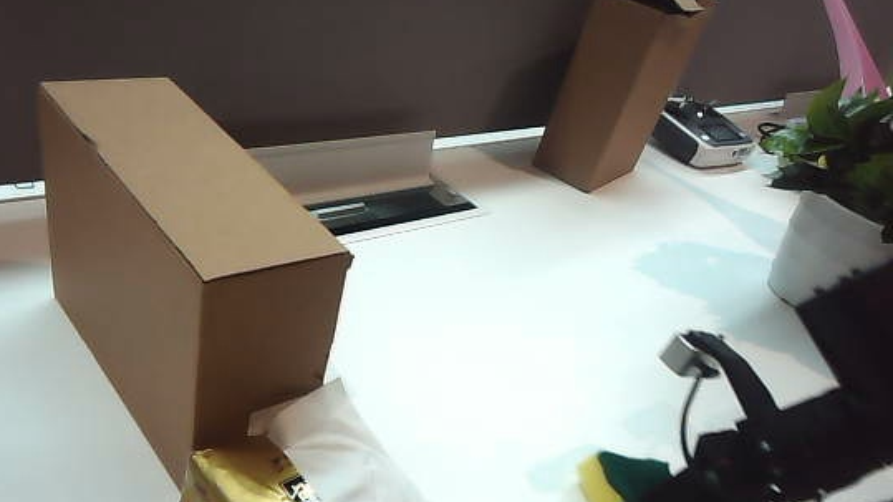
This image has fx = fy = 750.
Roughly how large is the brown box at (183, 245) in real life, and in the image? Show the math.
Actual span: about 25.4 cm
Edge pixels: (78, 81), (282, 399)
Apparent span = sqrt((282 - 78)^2 + (399 - 81)^2) = 378 px
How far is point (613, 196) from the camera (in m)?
1.052
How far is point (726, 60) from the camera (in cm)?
139.2
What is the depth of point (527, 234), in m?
0.890
